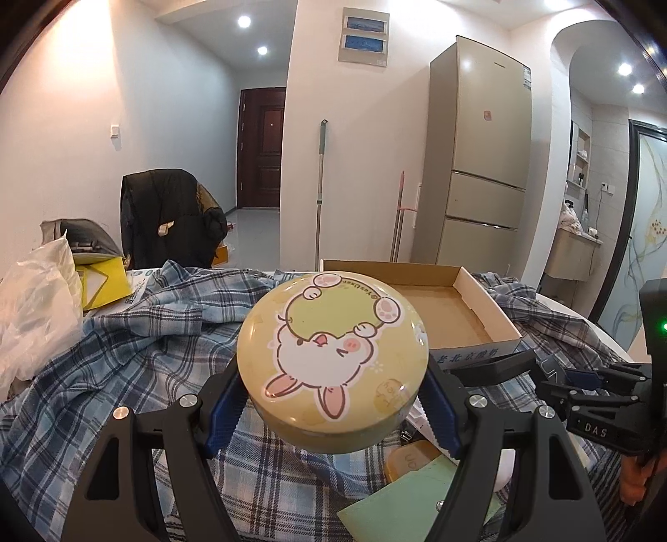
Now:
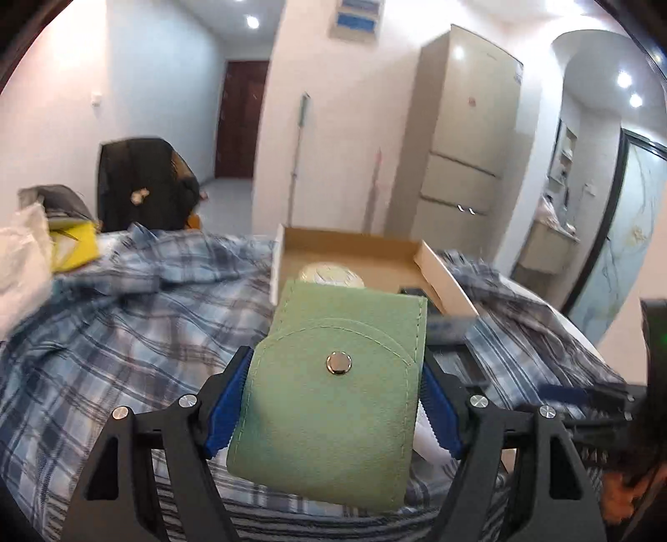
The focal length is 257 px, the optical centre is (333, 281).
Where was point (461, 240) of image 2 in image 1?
[489, 258]
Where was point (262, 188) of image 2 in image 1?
[287, 217]
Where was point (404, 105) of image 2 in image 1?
[421, 124]
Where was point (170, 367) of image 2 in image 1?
hidden
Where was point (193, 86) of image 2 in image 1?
[210, 117]
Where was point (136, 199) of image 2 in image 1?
[162, 231]
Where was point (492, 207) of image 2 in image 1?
[517, 220]
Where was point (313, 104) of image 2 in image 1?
[332, 130]
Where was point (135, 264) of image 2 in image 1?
[171, 304]
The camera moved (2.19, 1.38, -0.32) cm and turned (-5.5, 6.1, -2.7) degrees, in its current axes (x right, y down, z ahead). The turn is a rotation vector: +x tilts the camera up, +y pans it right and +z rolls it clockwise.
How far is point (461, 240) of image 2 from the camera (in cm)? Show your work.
In image 1: (489, 258)
Lens distortion: too large to triangulate
Depth by eye ≈ 139.7 cm
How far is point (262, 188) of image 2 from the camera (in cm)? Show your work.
In image 1: (287, 217)
Lens distortion: too large to triangulate
Depth by eye ≈ 159.7 cm
